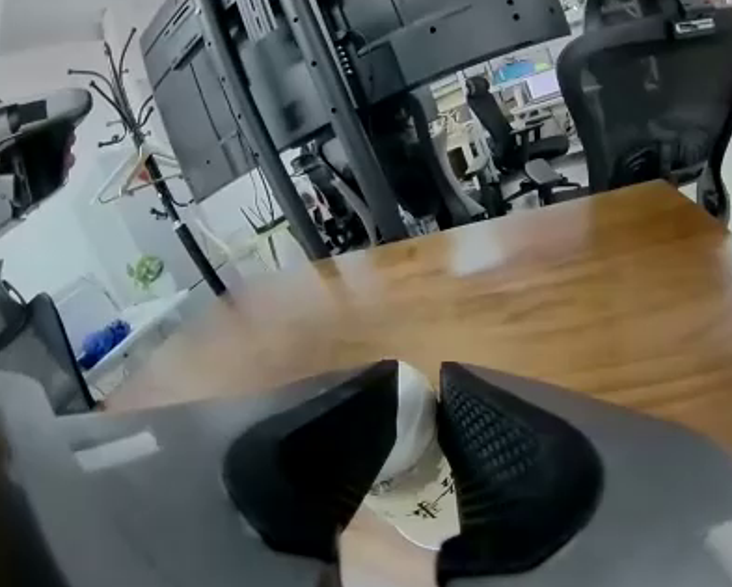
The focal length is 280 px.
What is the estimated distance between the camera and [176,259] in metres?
1.337

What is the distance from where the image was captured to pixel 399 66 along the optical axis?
0.400 metres

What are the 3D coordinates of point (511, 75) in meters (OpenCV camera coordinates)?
(1.262, -1.951, 1.803)

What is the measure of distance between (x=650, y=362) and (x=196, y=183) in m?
1.065

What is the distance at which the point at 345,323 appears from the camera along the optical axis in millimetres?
343

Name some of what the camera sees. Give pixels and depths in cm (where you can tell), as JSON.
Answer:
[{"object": "cup", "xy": [410, 483]}, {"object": "black office chair", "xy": [660, 82], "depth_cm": 23.2}]

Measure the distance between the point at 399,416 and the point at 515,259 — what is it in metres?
0.234

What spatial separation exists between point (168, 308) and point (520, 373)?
1066 millimetres

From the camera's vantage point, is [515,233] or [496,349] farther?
[515,233]

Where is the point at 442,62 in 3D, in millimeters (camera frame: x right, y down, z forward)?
(119, -397, 367)

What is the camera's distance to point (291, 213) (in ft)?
1.883

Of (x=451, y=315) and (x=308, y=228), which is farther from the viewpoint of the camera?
(x=308, y=228)

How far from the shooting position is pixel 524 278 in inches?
9.59

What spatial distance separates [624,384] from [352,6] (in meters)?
0.688

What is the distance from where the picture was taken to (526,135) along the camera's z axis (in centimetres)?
160.0

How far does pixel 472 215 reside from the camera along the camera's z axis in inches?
39.13

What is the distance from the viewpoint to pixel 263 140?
19.93 inches

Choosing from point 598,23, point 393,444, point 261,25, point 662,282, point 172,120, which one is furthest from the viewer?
point 172,120
